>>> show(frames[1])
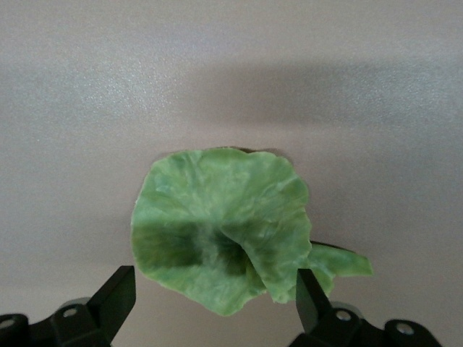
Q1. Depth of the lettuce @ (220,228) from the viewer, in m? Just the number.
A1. 0.172

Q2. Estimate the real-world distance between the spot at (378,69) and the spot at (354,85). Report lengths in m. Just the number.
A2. 0.015

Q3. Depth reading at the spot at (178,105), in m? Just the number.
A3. 0.158

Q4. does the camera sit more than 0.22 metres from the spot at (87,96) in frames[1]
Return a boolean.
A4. False

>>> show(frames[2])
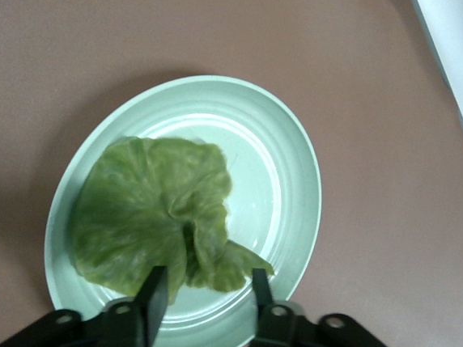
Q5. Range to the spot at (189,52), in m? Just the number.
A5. 0.203

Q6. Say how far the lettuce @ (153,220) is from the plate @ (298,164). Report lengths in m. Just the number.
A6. 0.118

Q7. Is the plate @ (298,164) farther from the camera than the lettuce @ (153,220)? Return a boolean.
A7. True

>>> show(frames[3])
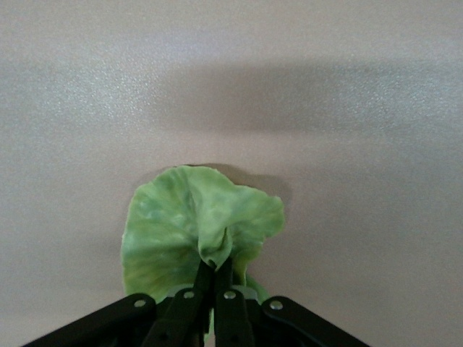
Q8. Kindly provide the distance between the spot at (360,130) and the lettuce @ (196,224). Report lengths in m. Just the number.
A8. 0.096

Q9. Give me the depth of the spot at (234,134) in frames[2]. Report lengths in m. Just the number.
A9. 0.222

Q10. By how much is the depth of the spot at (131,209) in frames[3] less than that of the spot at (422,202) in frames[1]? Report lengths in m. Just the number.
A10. 0.029

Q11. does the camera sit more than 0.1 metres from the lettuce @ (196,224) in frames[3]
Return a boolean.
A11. True

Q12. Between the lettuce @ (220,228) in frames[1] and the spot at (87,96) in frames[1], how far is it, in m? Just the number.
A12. 0.108

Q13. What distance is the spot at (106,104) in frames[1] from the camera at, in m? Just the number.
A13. 0.157

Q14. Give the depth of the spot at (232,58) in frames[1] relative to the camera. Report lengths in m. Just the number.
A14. 0.151

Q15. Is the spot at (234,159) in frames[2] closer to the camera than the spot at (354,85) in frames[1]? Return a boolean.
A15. False

